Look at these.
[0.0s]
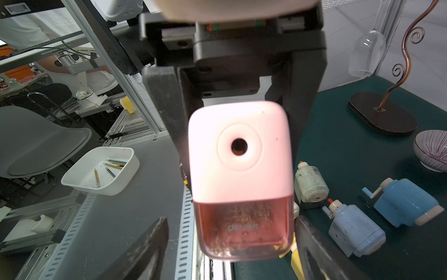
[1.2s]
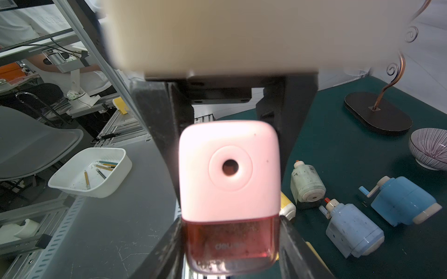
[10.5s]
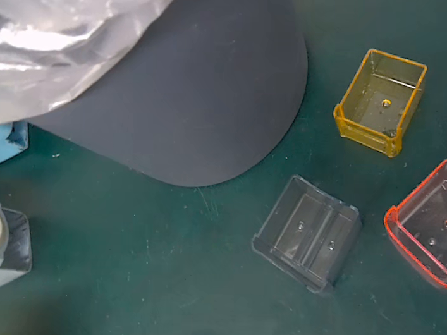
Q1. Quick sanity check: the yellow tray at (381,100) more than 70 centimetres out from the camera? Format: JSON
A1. {"value": false}

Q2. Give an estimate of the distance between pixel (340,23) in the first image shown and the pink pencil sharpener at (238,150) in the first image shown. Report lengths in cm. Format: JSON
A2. {"value_cm": 71.8}

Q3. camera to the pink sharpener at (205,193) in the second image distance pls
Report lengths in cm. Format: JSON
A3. {"value_cm": 7.4}

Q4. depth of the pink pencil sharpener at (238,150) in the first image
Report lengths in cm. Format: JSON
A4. {"value_cm": 7.8}

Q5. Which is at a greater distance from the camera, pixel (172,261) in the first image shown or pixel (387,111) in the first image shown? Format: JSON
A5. {"value": "pixel (387,111) in the first image shown"}

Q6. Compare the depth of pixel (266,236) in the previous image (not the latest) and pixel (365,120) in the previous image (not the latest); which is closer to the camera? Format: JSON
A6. {"value": "pixel (266,236) in the previous image (not the latest)"}

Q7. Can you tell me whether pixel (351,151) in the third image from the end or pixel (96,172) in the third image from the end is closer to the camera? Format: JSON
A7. {"value": "pixel (351,151) in the third image from the end"}

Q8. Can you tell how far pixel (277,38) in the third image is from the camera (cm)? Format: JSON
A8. {"value_cm": 26.3}

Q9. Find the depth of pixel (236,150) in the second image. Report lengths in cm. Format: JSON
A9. {"value_cm": 7.3}

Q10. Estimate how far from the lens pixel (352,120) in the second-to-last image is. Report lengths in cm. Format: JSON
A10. {"value_cm": 56.1}

